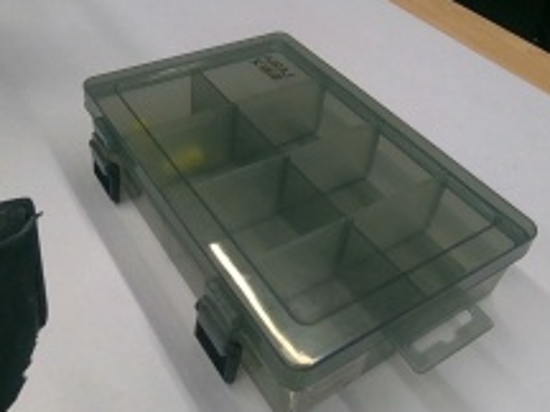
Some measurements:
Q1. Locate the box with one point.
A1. (299, 202)

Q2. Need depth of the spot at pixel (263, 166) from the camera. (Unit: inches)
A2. 10.3

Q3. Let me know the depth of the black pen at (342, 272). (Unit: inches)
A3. not found

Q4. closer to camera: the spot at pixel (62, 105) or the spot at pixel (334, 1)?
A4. spot at pixel (62, 105)

